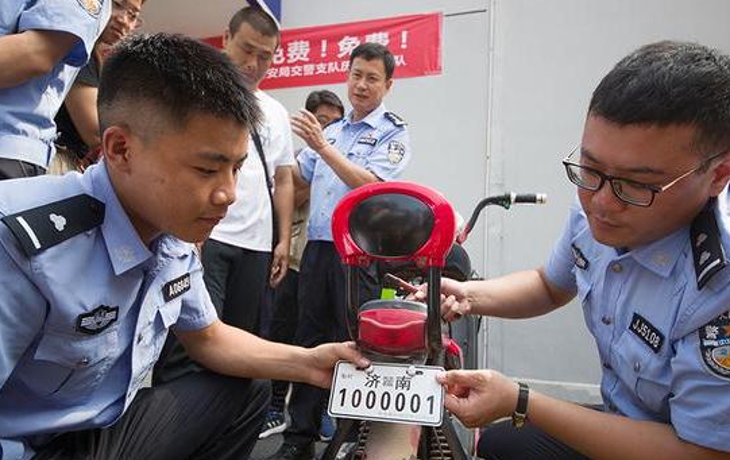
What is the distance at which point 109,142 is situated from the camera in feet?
3.48

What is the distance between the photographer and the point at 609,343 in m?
1.29

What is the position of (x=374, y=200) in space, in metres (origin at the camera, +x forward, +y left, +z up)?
(1.16, -0.02, 0.06)

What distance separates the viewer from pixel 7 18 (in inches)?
55.4

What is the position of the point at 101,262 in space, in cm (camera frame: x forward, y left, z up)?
(104, 50, -6)

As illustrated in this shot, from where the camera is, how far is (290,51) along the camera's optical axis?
14.9ft

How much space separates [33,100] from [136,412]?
0.85m

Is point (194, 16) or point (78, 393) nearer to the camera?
point (78, 393)

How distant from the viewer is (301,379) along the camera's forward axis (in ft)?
4.48

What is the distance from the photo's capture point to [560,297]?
167 cm

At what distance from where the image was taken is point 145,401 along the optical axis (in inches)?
52.0

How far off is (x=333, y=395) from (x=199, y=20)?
410cm

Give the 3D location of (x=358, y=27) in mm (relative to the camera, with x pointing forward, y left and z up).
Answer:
(4325, 53, 1574)

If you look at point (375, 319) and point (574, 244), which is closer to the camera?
point (375, 319)

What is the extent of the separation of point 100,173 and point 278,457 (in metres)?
1.53

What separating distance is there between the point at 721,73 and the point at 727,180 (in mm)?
208

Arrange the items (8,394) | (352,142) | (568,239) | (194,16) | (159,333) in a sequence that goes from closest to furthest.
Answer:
(8,394) < (159,333) < (568,239) < (352,142) < (194,16)

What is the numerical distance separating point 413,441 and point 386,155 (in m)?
1.78

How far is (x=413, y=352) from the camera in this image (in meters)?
1.12

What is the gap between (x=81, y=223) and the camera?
1015 millimetres

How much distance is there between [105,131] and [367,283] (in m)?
1.40

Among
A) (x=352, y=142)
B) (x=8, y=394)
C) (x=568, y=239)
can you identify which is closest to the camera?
(x=8, y=394)

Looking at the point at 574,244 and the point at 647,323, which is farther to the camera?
the point at 574,244
